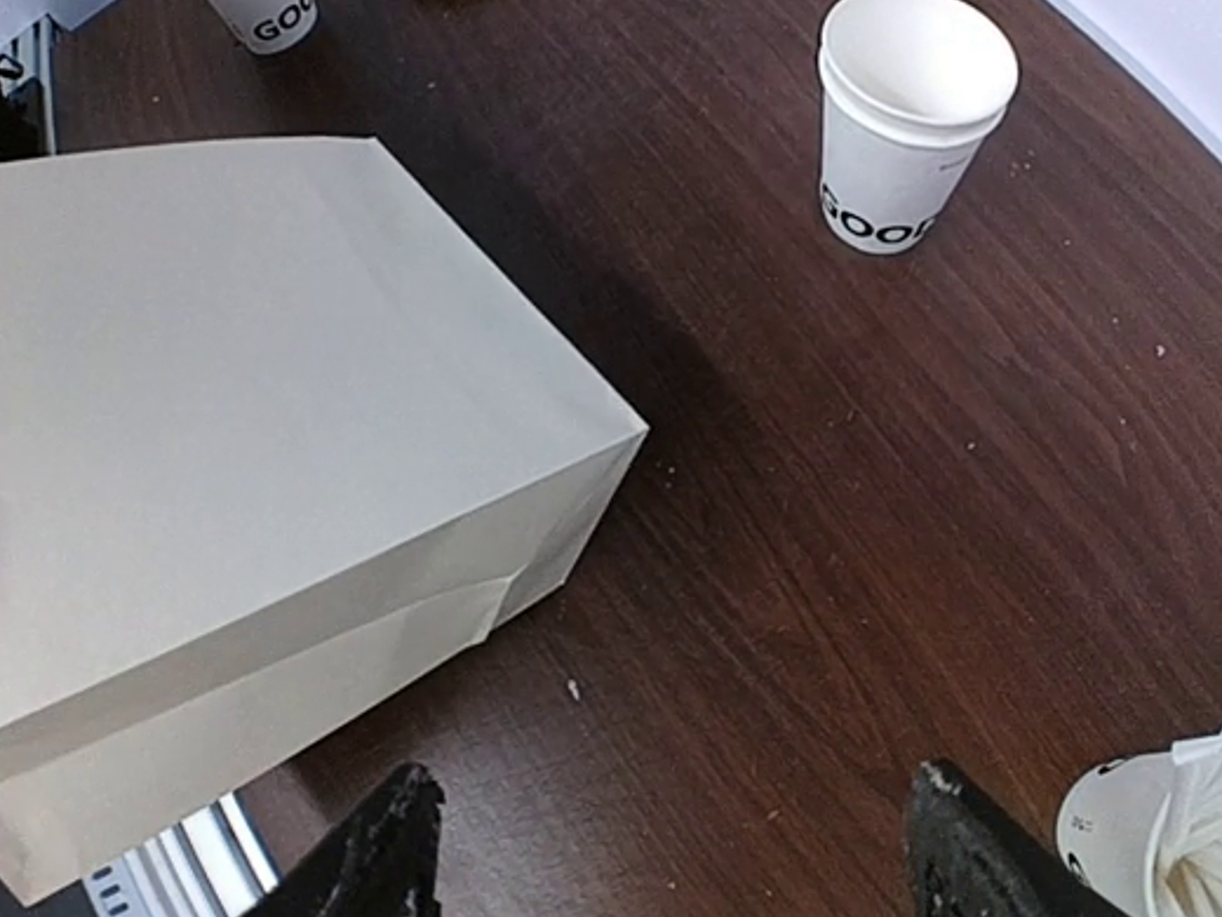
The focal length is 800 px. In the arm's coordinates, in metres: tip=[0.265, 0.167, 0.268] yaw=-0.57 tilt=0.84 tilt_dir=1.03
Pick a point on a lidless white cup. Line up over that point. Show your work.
Lidless white cup: at (917, 67)
Going straight down, the gripper lands at: (694, 749)
Gap right in the image: about 0.113 m
Gap up in the image: about 0.280 m
Image right, in the arm's axes = (cos(yaw), sin(yaw)) = (cos(-0.57), sin(-0.57)) = (0.842, -0.540)
Image up, in the arm's axes = (-sin(yaw), cos(yaw)) = (0.540, 0.842)
Move = gap right * image right + gap up * image up = 0.113 * (0.842, -0.540) + 0.280 * (0.540, 0.842) = (0.246, 0.175) m
New position = tip + move = (0.265, 0.167) + (0.246, 0.175) = (0.511, 0.342) m
Distance to move = sqrt(0.246^2 + 0.175^2) = 0.302 m
Lined up already (within 0.02 m)? 0.302 >= 0.02, so no
